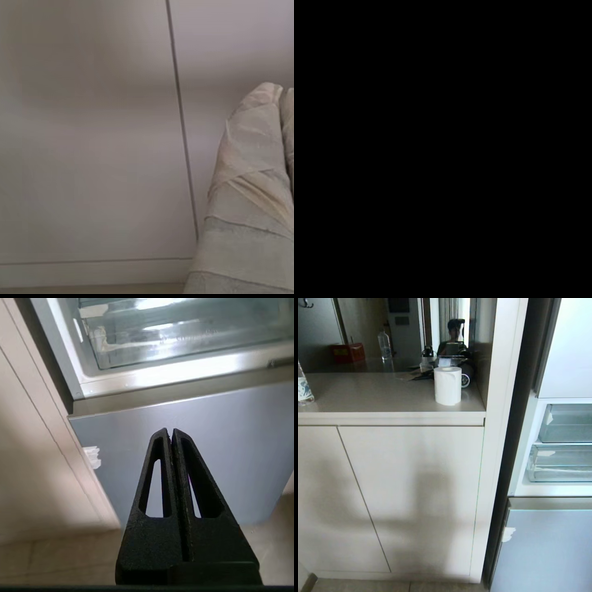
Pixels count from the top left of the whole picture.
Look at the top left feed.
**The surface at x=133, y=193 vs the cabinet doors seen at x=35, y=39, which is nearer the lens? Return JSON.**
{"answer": "cabinet doors seen at x=35, y=39"}

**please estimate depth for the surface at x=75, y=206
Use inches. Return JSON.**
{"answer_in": 39.9}

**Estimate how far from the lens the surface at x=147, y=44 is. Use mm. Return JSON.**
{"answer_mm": 716}

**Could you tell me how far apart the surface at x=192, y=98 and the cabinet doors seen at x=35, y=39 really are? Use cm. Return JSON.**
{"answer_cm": 23.0}

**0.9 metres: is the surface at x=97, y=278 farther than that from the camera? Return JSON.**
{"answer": true}

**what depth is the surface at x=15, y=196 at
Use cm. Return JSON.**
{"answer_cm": 99.7}

